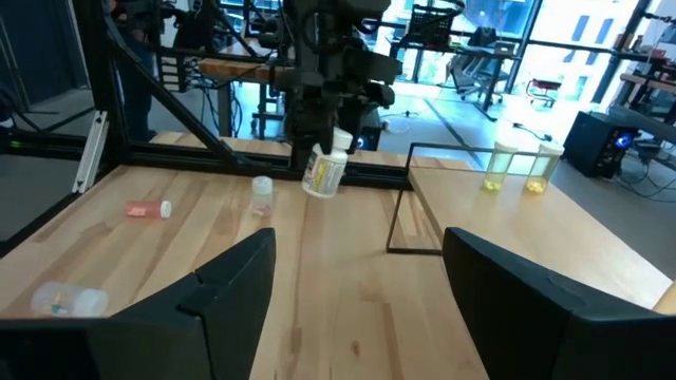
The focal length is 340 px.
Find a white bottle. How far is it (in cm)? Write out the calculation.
Position in the image: (324, 169)
Edges: (316, 195), (338, 128)
Size in the image = √((338 - 316)² + (195 - 128)²) = 71 px
Actual size ≈ 9.5 cm
Depth = focal length · actual size / size in the image = 340 · 9.5 / 71 = 45.5 cm
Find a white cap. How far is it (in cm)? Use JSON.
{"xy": [341, 135], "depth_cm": 46.0}
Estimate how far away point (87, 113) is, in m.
2.89
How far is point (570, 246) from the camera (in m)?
0.33
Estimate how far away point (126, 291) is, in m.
0.40
